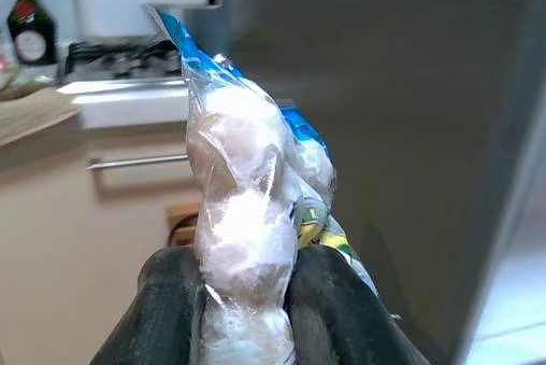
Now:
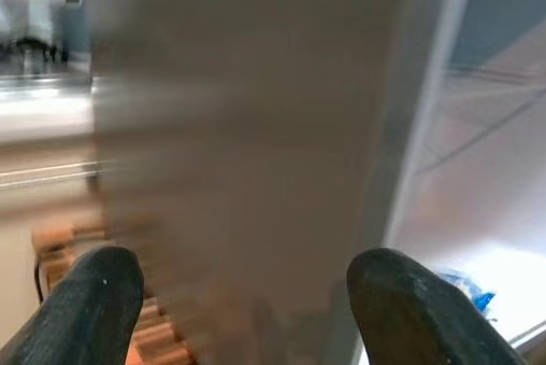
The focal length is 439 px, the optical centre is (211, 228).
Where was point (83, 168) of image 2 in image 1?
hidden
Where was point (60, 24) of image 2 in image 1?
[196, 27]
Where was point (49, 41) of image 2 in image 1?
hidden
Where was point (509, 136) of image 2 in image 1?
out of view
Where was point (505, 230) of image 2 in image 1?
out of view
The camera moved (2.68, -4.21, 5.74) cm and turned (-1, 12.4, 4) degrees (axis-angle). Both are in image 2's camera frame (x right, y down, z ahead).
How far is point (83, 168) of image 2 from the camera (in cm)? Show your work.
In image 1: hidden, so can't triangulate
Depth ≈ 58.1 cm
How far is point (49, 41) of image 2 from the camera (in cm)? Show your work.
In image 1: hidden, so can't triangulate
Depth ≈ 81.3 cm
